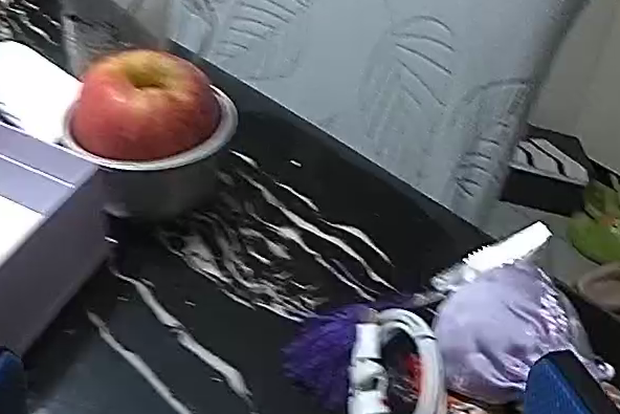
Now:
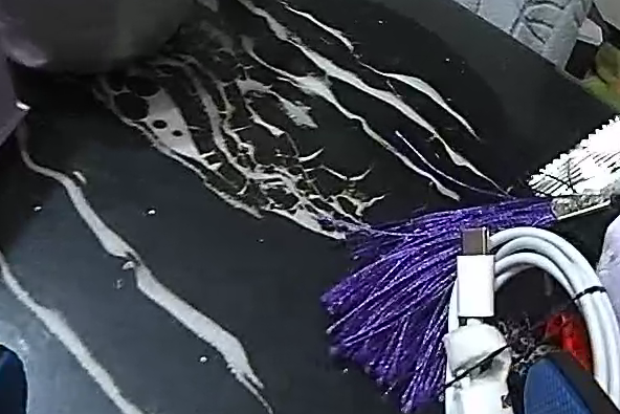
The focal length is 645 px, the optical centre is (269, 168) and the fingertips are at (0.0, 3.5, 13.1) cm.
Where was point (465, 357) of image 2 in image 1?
[359, 379]
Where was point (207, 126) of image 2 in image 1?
[222, 256]
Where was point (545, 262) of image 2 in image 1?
[405, 327]
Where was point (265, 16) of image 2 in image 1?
[261, 188]
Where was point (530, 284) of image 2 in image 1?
[403, 343]
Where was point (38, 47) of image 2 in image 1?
[123, 205]
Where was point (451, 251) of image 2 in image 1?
[357, 324]
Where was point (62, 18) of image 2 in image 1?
[139, 189]
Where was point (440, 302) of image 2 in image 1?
[349, 351]
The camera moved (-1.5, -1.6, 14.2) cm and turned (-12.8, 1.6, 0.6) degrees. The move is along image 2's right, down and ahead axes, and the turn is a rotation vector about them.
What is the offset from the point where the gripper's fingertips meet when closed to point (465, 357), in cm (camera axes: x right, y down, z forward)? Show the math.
In image 1: (359, 379)
Lens distortion: significant, but it mostly cancels in the depth
Without the rotation = (359, 379) rotated by (12.8, -1.6, -0.6) degrees = (338, 227)
Parallax in y = 227 − 357 = -130 px
Pixels from centre = 227 − 168 = 59 px
Depth = (focal length × move down − pixels from centre × move ahead) ÷ parallax = (645 × (-1.6) − 59 × 14.2) ÷ (-130) = (-1032 − 837.8) ÷ (-130) = -1869.8 ÷ (-130) = 14.4 cm
Right of the camera ≈ 4.7 cm
Down from the camera ≈ 4.5 cm
From the fingertips = (right, down, depth) − fingertips = (4.7, 4.5, 14.4) − (0.0, 3.5, 13.1) = (4.7, 1.0, 1.3) cm
Would closing now pinch that exact spot? maybe
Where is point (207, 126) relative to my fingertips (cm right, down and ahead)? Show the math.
In image 1: (222, 256)
Lens distortion: too large to triangulate
Depth by eye ≈ 20.9 cm
Right of the camera = (x − centre x) × depth ÷ focal length = (207 − 269) × 20.9 ÷ 645 = -2.0 cm
Down from the camera = (y − centre y) × depth ÷ focal length = (126 − 168) × 20.9 ÷ 645 = -1.4 cm
From the fingertips = (right, down, depth) − fingertips = (-2.0, -1.4, 20.9) − (0.0, 3.5, 13.1) = (-2.0, -4.9, 7.8) cm
Would closing now pinch that exact spot? no
